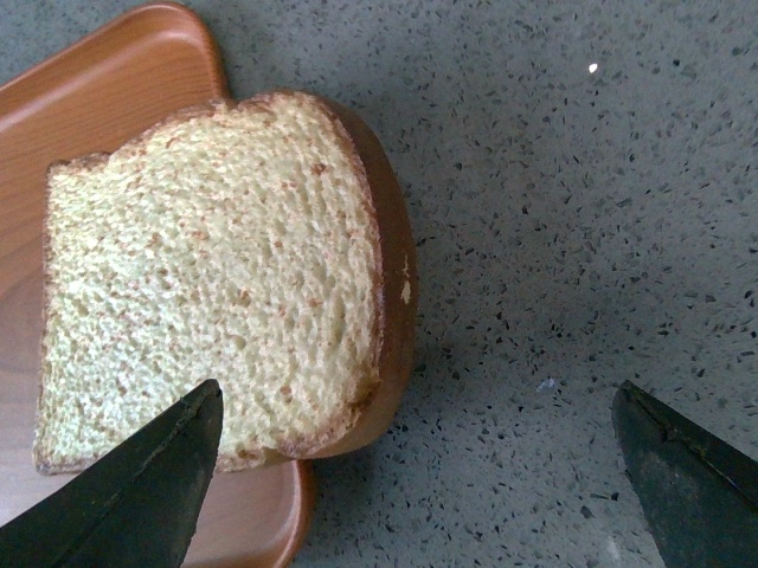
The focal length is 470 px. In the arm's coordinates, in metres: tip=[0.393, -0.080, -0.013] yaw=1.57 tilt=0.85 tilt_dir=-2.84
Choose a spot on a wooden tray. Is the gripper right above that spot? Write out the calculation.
Wooden tray: pixel (151, 64)
Going straight down, the gripper lands at: (453, 404)
Error right in the image ≈ -0.119 m
Error up in the image ≈ 0.138 m
Image right, in the arm's axes = (cos(yaw), sin(yaw)) = (cos(1.57), sin(1.57)) = (0.001, 1.000)
Image up, in the arm's axes = (-sin(yaw), cos(yaw)) = (-1.000, 0.001)
Move = error right * image right + error up * image up = -0.119 * (0.001, 1.000) + 0.138 * (-1.000, 0.001) = (-0.138, -0.119) m
Target = tip + move = (0.393, -0.080) + (-0.138, -0.119) = (0.255, -0.199) m
Length of the move = sqrt((-0.138)^2 + (-0.119)^2) = 0.182 m
Lined up (within 0.02 m)? 0.182 >= 0.02, so no
